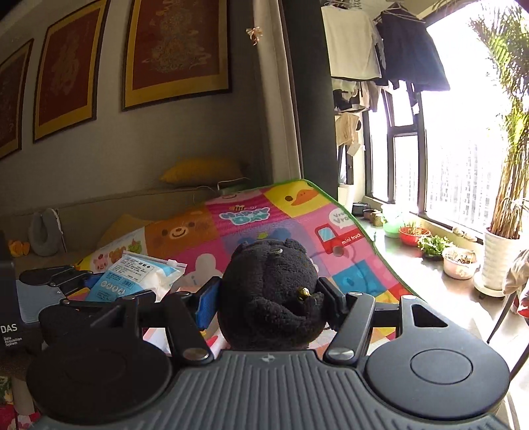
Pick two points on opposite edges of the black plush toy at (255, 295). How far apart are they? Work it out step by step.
Actual span ≈ 4.9 cm
Endpoints: (218, 297), (321, 293)
Apparent span = √((321 − 218)² + (297 − 293)²) = 103 px
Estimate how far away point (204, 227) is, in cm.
62.3
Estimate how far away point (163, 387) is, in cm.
4.2
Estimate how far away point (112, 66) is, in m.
1.13
